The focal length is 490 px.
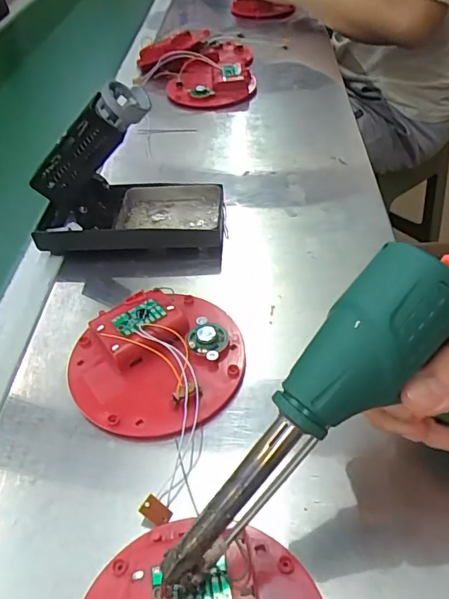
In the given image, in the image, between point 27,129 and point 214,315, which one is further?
point 27,129

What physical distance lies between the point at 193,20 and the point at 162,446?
54.75 inches

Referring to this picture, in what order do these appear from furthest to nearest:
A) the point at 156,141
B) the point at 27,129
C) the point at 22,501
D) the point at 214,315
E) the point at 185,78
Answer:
the point at 27,129 > the point at 185,78 > the point at 156,141 > the point at 214,315 > the point at 22,501

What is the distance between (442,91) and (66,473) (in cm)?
94.8

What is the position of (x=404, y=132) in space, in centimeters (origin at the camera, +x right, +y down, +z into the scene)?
(34.8, -32.4, 94.4)

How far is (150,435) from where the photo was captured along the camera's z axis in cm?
30.4

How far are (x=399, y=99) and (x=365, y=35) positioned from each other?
0.155 metres

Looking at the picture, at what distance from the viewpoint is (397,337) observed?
0.614 feet

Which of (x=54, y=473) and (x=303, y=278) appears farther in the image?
(x=303, y=278)

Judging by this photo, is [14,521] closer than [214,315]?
Yes

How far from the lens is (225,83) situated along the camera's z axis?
67.8 centimetres

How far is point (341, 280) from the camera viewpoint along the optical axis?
0.399m

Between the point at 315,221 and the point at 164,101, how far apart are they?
1.174 ft

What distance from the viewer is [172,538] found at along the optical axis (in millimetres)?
253

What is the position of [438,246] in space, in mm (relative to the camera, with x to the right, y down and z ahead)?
(416, -103, 947)

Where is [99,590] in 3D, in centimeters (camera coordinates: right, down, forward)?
(-6.2, 14.5, 24.2)

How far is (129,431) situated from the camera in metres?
0.307

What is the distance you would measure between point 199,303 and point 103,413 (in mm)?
115

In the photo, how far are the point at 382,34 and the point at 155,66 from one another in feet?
1.255

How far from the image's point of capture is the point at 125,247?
0.438 meters

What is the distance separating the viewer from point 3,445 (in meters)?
0.315

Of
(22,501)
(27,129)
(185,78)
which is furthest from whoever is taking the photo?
(27,129)

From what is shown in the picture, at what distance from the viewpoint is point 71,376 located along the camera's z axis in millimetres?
341
